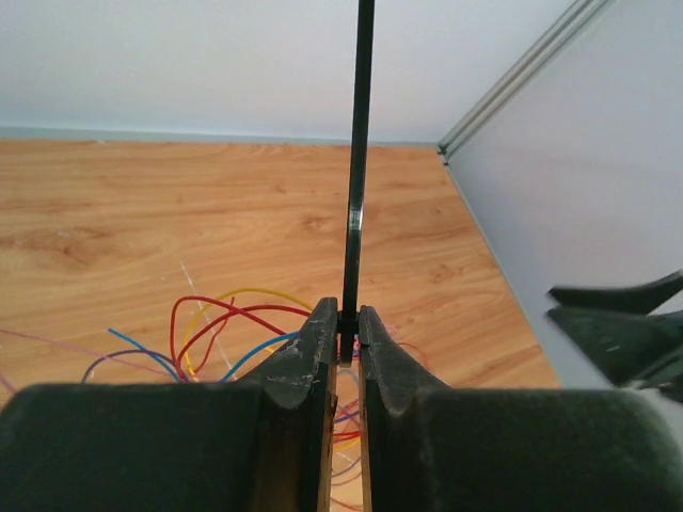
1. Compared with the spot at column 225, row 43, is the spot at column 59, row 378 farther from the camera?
No
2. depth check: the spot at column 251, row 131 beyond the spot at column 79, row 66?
Yes
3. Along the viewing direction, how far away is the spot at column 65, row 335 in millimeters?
About 412 millimetres
